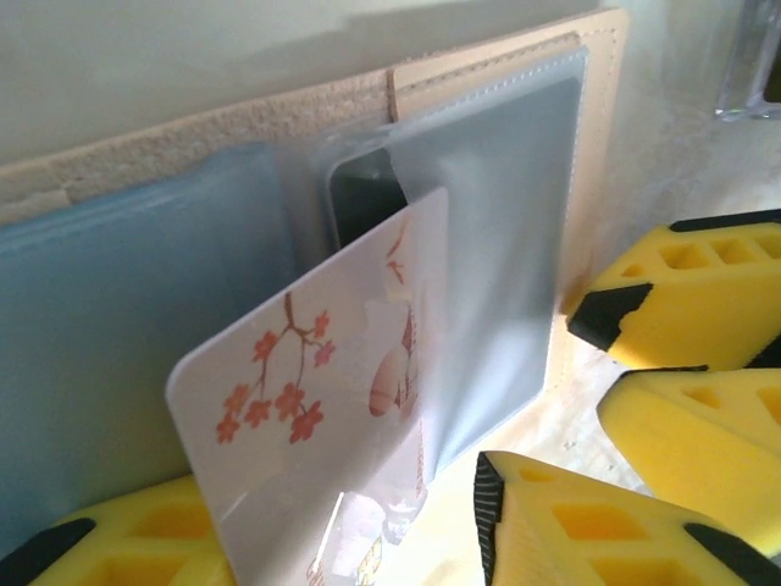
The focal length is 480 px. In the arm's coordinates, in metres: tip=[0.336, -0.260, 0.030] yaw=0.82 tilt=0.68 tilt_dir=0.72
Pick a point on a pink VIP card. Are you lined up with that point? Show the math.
Pink VIP card: pixel (299, 405)
Where the gripper would land, going straight down: (384, 470)
Gap right in the image ~ -0.020 m
Gap up in the image ~ 0.033 m
Image right, in the arm's axes = (cos(yaw), sin(yaw)) = (cos(0.82), sin(0.82)) = (0.682, 0.731)
Image up, in the arm's axes = (-sin(yaw), cos(yaw)) = (-0.731, 0.682)
Move = gap right * image right + gap up * image up = -0.020 * (0.682, 0.731) + 0.033 * (-0.731, 0.682) = (-0.038, 0.008) m
New position = tip + move = (0.336, -0.260) + (-0.038, 0.008) = (0.298, -0.252) m
Length of the move = sqrt((-0.038)**2 + 0.008**2) = 0.039 m
Lined up (within 0.02 m)? 0.039 >= 0.02, so no
